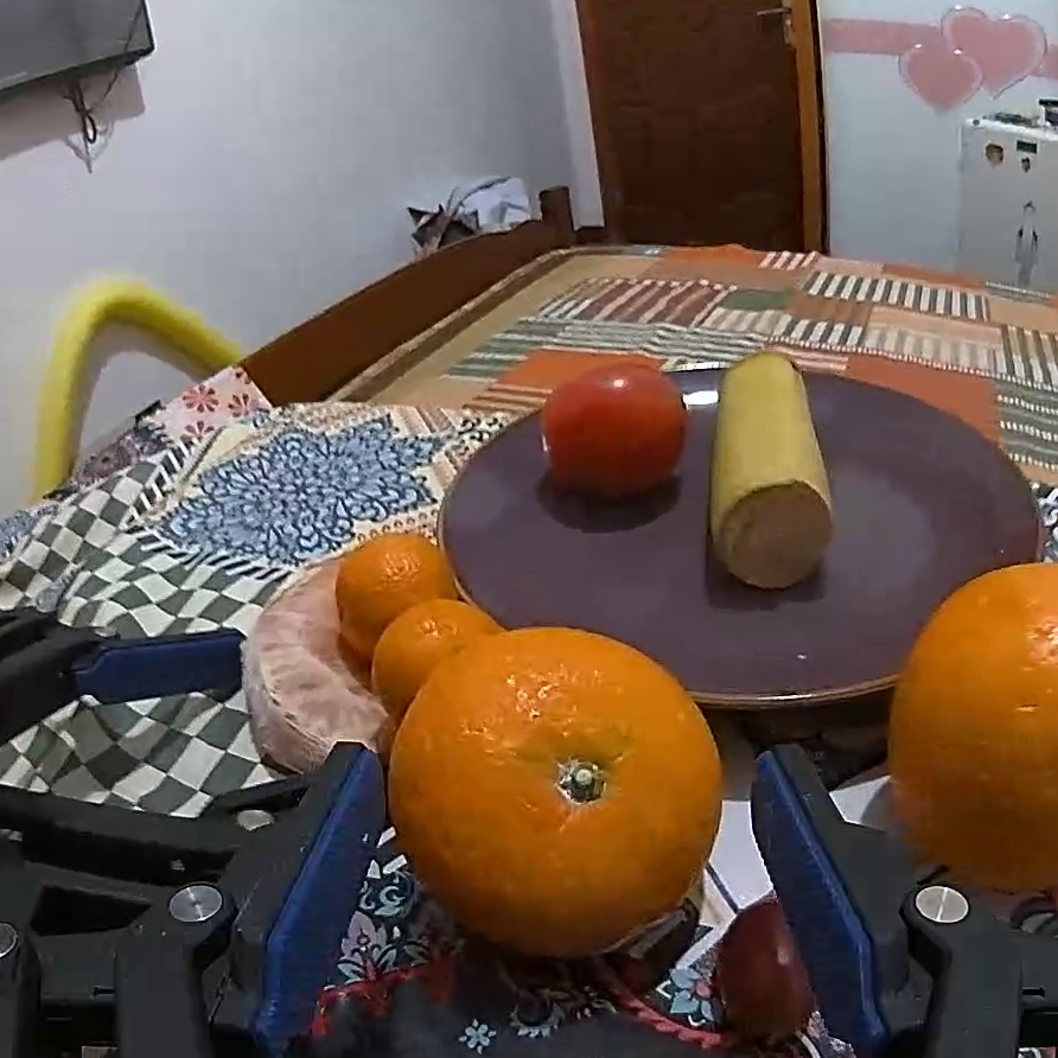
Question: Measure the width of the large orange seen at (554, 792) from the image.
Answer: Roughly 59 mm.

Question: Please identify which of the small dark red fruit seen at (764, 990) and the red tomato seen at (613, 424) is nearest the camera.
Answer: The small dark red fruit.

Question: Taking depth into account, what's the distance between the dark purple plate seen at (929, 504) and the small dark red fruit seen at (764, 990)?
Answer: Somewhere around 172 mm.

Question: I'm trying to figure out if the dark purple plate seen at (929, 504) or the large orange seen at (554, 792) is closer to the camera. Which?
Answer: The closer one is the large orange.

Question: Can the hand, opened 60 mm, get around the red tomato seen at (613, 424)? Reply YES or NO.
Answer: YES

